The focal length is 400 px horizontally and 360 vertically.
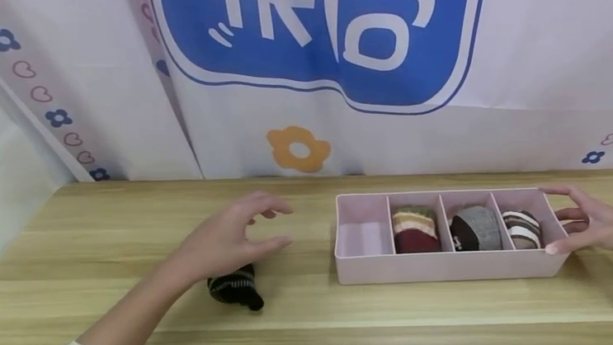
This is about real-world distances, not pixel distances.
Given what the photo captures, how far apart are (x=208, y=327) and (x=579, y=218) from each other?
503 millimetres

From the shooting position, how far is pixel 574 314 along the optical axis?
0.431m

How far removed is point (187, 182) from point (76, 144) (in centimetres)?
19.6

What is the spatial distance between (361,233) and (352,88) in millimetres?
226

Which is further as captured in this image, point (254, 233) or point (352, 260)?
point (254, 233)

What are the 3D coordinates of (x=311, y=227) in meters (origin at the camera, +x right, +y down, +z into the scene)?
(0.008, 0.090, 0.588)

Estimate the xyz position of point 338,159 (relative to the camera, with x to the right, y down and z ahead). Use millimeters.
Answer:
(54, -24, 653)

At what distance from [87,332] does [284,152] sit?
0.386 metres

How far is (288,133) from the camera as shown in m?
0.632

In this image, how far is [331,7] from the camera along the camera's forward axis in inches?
17.53

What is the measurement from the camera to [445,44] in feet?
1.550

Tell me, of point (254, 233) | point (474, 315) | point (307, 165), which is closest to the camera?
point (474, 315)

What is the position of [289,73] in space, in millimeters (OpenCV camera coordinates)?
(-21, -146, 548)

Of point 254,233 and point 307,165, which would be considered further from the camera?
point 307,165

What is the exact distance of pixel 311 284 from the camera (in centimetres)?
51.3

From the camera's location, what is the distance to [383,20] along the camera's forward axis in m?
0.451

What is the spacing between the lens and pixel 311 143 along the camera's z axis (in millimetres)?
636

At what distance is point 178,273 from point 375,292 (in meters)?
0.243

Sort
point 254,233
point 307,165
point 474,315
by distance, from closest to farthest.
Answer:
point 474,315
point 254,233
point 307,165

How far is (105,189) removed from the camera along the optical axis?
0.714 metres

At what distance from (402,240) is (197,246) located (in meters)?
0.254

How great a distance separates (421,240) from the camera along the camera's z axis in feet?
1.660
